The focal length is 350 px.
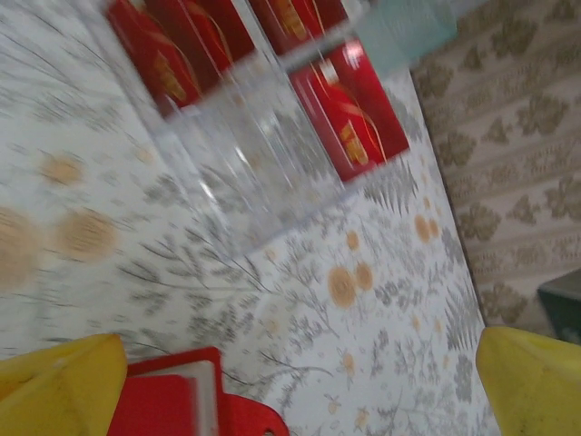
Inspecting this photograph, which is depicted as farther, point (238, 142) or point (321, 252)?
point (321, 252)

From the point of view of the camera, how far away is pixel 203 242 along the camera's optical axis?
24.2cm

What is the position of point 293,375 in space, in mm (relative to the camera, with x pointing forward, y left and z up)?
(265, 0, -118)

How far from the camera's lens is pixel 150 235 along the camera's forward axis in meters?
0.216

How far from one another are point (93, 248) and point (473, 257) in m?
0.609

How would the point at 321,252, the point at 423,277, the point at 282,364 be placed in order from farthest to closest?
1. the point at 423,277
2. the point at 321,252
3. the point at 282,364

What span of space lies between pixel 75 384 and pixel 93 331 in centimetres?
12.1

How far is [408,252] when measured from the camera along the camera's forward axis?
0.447 metres

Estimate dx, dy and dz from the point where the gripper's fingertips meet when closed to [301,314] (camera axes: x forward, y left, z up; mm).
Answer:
(194, -5, -44)

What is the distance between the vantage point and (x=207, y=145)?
266mm

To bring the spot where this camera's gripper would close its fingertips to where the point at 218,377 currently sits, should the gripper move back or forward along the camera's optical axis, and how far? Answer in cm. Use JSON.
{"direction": "forward", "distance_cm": 12.4}

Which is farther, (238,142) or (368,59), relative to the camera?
(238,142)

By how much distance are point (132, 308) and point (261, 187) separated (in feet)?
0.457

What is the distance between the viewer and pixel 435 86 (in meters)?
0.673

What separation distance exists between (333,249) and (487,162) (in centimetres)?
41.9

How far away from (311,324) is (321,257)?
2.46 inches

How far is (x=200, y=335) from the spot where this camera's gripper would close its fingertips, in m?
0.147

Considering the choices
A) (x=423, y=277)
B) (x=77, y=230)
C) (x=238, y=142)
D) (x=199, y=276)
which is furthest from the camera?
(x=423, y=277)

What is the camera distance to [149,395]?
18.2cm

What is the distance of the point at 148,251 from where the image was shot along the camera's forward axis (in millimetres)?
213

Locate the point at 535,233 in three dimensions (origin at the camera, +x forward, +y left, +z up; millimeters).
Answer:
(556, -383, -24)

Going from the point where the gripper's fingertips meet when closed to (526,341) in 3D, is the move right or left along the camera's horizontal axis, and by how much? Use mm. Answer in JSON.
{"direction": "right", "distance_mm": 51}

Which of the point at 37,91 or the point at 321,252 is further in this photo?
the point at 321,252

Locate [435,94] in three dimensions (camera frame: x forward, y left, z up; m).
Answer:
(0.673, -0.271, 0.237)

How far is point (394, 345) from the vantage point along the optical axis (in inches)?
14.50

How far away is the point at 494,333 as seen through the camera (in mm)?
87

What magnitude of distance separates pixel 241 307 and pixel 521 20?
0.645 metres
